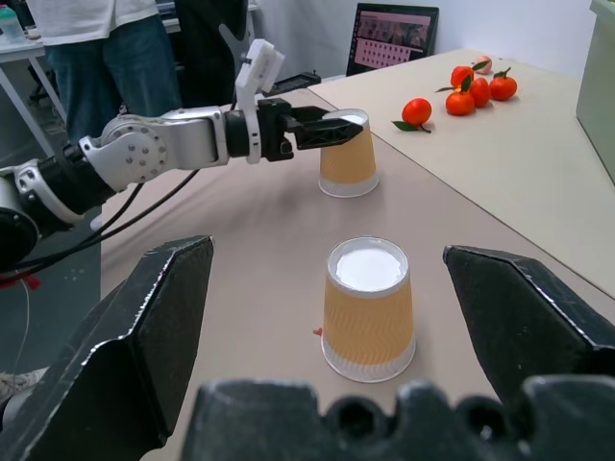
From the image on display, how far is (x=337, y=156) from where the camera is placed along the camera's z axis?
42.0 cm

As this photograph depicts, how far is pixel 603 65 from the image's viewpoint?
17.71 inches

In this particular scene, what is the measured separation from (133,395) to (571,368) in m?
0.072

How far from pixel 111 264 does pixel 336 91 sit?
0.528 meters

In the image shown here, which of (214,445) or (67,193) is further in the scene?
(67,193)

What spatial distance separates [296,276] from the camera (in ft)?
1.160

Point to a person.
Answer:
(115, 38)

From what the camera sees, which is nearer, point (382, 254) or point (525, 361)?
point (525, 361)

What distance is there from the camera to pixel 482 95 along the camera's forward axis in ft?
1.937

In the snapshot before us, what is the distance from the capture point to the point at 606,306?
0.960ft

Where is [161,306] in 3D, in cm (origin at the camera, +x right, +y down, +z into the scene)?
(-2.4, 1.3, 6.6)

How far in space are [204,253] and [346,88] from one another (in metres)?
0.714

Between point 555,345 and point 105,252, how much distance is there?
1.403ft

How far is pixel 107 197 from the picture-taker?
363 mm

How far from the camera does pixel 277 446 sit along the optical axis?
0.137 ft

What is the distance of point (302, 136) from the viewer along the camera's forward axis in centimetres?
39.1

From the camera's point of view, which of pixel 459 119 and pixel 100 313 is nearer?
pixel 100 313

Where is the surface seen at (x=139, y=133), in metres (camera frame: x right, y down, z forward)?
(-0.147, -0.088, 0.345)
